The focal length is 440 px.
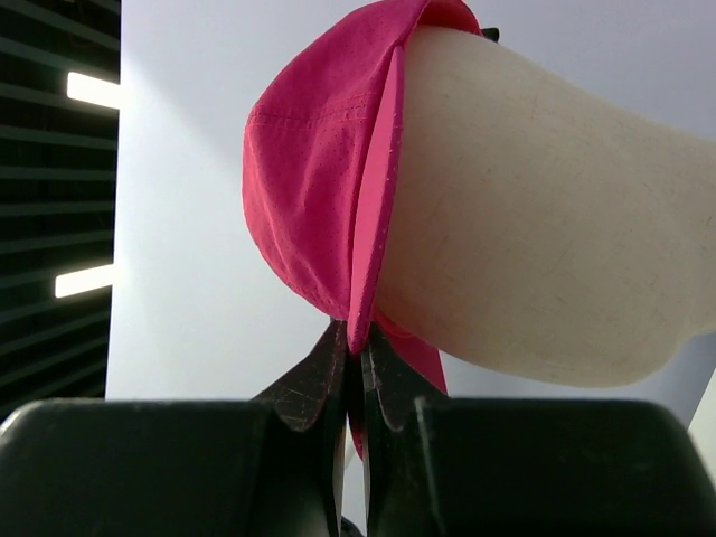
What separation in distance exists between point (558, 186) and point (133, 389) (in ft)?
2.943

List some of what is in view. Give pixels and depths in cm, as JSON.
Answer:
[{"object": "head form", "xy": [537, 224], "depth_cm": 17.1}]

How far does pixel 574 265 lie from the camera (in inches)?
6.82

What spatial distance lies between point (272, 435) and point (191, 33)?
2.568 feet

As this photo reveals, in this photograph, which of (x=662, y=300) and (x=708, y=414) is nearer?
(x=662, y=300)

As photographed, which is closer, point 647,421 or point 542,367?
point 647,421

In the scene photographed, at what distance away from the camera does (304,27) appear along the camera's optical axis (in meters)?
0.621

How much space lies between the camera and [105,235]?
2.449 metres

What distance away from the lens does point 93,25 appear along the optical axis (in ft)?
6.165

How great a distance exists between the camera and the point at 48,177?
1.983 metres

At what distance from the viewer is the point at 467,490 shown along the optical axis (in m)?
0.030

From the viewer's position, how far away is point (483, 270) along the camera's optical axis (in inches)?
6.94

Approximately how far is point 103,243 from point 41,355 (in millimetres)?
655

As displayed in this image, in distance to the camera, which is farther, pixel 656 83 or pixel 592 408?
pixel 656 83

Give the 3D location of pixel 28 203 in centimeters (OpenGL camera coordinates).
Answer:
(-145.5, 28.4, -193.6)

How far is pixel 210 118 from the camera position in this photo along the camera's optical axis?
27.34 inches

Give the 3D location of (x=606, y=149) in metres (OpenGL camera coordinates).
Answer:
(0.099, 0.047, -0.173)

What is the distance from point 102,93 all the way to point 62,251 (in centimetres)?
80.1
